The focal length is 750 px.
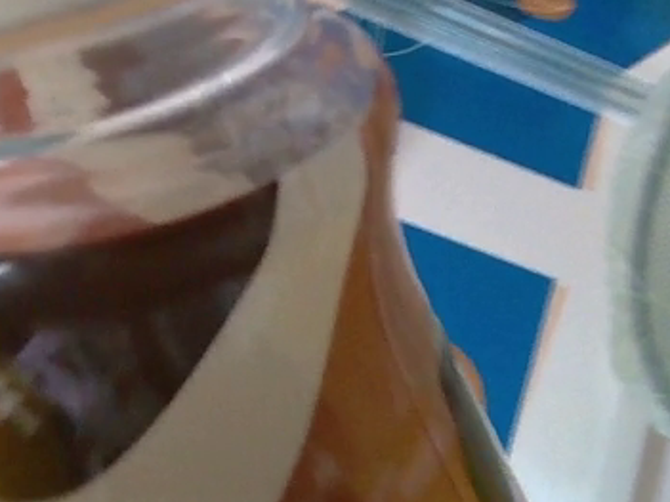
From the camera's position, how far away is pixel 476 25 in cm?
83.3

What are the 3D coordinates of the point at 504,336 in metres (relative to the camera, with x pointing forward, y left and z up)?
(0.822, -0.183, -0.091)

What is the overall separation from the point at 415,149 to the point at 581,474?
38.9 centimetres

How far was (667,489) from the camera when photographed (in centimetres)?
75.1

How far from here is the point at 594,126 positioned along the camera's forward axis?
87.6cm

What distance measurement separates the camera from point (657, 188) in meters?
0.395

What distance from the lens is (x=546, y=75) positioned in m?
0.858

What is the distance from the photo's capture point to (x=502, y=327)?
32.40 inches

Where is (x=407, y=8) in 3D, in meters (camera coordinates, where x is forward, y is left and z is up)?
(0.826, -0.082, 0.272)

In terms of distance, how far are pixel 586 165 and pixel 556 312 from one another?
17.6cm

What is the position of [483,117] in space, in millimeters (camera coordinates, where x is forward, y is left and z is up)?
(851, -170, 153)

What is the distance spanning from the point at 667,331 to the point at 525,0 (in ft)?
1.722

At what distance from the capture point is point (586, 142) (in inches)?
34.34

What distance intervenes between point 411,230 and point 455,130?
0.127 metres

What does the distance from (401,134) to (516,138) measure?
136 millimetres

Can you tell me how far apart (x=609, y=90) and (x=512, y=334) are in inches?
12.10

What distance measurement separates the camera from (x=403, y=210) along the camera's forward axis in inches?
32.25

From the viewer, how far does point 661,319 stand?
36.2cm
